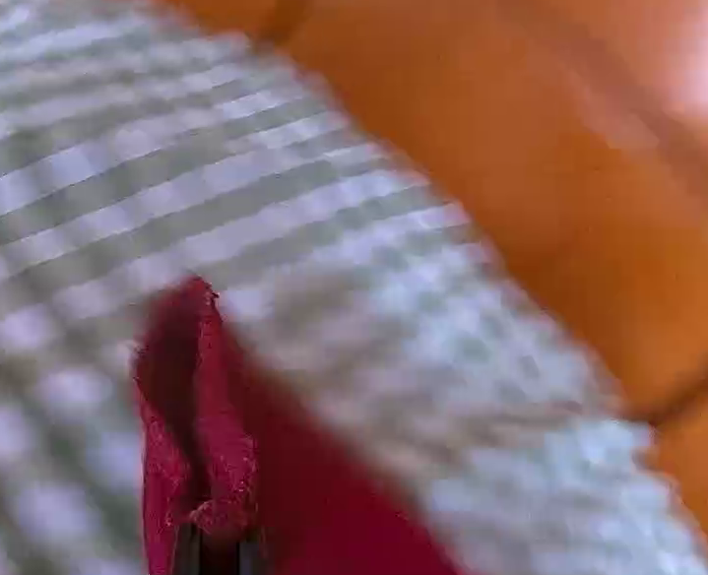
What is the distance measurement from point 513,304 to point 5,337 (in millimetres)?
253

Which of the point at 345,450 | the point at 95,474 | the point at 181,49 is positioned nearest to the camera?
the point at 95,474

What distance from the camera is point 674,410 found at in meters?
0.335

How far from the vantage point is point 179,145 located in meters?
0.259

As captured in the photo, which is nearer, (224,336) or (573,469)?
(224,336)

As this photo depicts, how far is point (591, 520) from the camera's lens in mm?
248

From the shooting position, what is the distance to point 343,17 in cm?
37.8

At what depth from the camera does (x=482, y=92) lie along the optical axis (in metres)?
0.350

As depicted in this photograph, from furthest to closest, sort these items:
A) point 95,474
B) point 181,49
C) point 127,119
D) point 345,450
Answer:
point 181,49 > point 127,119 > point 345,450 > point 95,474

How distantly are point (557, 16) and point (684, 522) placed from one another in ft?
0.951

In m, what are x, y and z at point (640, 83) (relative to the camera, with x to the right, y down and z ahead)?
(0.163, -0.116, 0.297)

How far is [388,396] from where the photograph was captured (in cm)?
22.5

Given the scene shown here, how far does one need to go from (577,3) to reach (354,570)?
12.07 inches

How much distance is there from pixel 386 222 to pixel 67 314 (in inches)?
6.75

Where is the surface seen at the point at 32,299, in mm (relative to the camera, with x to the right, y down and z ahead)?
(-99, 1, 171)

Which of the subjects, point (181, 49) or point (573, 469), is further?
point (181, 49)

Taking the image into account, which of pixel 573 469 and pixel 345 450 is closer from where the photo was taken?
pixel 345 450

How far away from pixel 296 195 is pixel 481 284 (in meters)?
0.106

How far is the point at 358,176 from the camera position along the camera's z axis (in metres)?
0.321

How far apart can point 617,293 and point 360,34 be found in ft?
0.734

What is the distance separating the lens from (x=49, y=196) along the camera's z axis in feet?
0.656

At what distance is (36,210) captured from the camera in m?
0.192

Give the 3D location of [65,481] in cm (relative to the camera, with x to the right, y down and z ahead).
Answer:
(-7.6, 5.1, 14.1)
